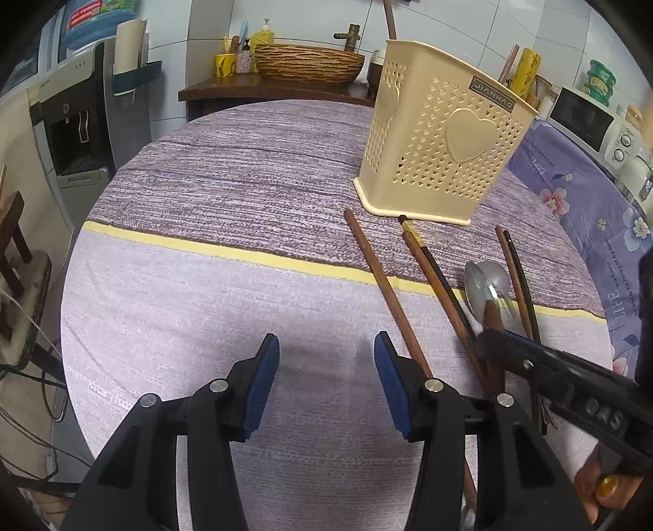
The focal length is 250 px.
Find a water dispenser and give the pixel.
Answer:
(77,122)

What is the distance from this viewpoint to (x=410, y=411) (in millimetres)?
66

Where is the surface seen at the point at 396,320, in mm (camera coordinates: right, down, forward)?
(44, 29, 154)

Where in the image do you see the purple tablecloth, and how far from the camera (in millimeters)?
(229, 196), 203 millimeters

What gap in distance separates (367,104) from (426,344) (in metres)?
0.728

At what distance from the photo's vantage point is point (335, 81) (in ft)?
2.041

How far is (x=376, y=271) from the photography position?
17.5 centimetres

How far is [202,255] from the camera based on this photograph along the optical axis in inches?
6.24

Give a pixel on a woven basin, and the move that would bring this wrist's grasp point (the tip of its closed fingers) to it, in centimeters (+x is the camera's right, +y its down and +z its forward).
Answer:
[308,63], offset (-5.4, -65.2, 40.9)

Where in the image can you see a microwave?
(588, 119)

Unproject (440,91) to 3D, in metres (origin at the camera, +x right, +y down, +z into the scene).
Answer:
(0.079, -0.127, 0.127)

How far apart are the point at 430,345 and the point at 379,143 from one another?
0.162 meters

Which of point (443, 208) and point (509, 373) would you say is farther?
point (443, 208)

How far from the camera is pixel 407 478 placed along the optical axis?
0.094 m

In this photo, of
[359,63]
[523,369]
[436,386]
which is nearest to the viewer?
[436,386]

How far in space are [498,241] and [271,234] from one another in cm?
25.3

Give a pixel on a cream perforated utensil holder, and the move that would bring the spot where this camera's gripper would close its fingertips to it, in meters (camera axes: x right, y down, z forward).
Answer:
[444,138], offset (0.093, -0.142, 0.031)

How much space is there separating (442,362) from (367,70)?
1.172 meters

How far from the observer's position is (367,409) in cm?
11.7

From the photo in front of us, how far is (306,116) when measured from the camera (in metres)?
0.376

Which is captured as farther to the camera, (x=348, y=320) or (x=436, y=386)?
(x=348, y=320)

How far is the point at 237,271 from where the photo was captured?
0.157m
